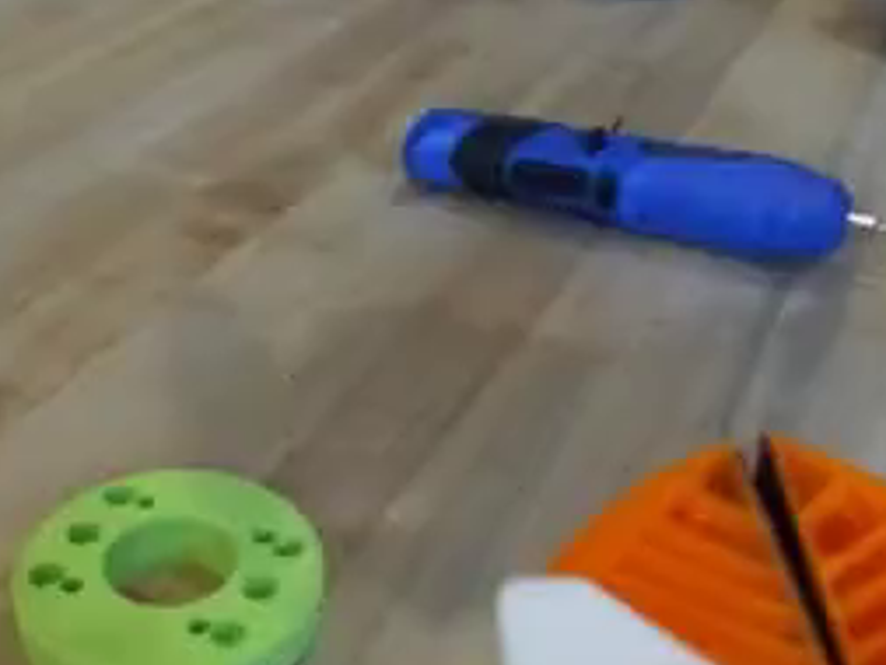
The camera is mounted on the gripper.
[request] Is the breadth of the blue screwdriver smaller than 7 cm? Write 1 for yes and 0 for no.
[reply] 1
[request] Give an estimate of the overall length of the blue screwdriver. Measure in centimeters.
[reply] 20.3 cm
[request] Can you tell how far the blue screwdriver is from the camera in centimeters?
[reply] 57.2 cm
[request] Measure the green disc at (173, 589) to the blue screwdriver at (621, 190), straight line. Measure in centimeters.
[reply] 28.9 cm
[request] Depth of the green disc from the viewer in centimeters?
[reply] 38.3 cm
